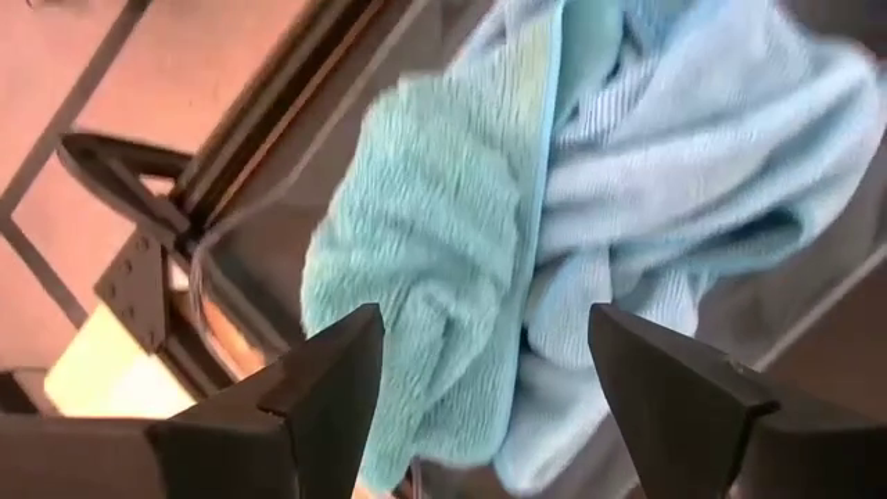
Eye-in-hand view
[request] How much more must the gripper move forward for its fingers to be level with the teal-blue towels at column 556, row 221? Measure in inches.
[reply] 2.6
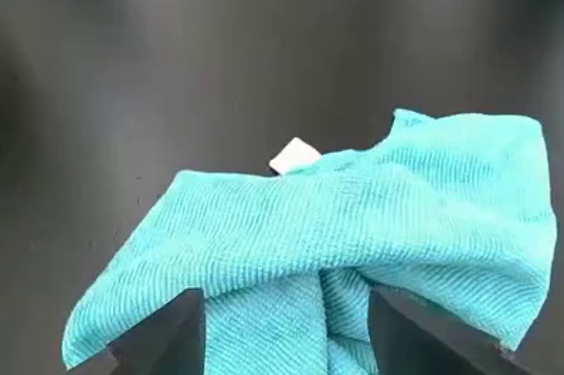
[request] How much more must the gripper move forward for its fingers to be level with the small white tag at column 292, row 157? Measure in inches.
[reply] 5.0
